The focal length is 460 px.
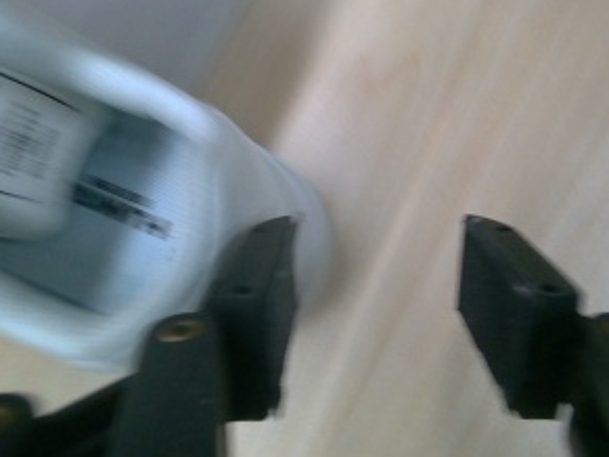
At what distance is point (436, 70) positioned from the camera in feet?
0.640

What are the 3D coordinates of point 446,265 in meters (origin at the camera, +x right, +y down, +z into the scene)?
(0.061, 0.016, 0.190)

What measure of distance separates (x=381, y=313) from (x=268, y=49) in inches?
5.04

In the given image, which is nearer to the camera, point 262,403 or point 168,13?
point 262,403

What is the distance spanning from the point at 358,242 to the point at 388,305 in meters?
0.030

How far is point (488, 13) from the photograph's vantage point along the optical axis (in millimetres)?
193

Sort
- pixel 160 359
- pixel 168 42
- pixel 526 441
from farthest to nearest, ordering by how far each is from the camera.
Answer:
pixel 168 42 → pixel 526 441 → pixel 160 359

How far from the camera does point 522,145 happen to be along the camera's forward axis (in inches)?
7.41

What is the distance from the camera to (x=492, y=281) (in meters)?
0.082

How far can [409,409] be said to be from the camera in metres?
0.190

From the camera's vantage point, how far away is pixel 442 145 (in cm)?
19.3

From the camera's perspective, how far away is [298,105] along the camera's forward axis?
0.667 feet

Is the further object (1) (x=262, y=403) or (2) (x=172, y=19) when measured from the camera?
(2) (x=172, y=19)

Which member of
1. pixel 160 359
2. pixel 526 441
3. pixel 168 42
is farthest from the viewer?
pixel 168 42

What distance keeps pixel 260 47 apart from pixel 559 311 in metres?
0.178

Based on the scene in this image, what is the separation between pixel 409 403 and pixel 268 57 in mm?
163

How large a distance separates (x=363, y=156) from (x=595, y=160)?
99 mm

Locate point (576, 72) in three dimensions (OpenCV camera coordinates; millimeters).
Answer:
(117, -67, 186)

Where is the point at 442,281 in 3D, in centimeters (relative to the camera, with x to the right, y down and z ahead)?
(5.9, 2.3, 19.0)

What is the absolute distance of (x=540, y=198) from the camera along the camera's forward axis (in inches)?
7.32

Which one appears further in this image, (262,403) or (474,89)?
(474,89)

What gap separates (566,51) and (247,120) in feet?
0.467

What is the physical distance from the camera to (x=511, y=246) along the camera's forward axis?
0.085 meters
